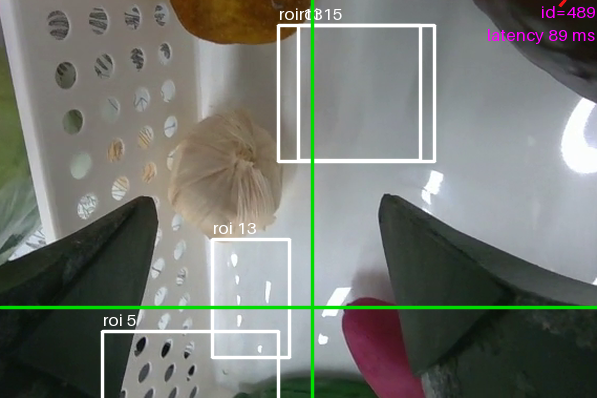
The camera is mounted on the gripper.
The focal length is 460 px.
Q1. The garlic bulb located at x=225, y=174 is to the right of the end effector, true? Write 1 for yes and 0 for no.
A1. 0

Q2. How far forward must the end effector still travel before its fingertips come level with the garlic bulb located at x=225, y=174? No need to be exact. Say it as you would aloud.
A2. two centimetres

